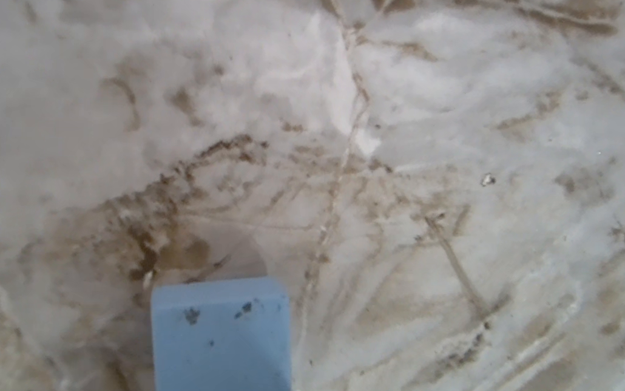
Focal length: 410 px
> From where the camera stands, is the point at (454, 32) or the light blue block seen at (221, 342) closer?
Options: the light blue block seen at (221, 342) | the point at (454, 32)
the light blue block seen at (221, 342)
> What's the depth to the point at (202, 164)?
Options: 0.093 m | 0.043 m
0.093 m
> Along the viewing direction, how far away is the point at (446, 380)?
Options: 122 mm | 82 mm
122 mm
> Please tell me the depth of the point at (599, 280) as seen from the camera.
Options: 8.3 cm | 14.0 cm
14.0 cm
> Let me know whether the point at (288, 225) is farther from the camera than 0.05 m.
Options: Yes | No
Yes
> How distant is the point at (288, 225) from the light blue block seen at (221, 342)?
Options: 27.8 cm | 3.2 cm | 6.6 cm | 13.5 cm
3.2 cm
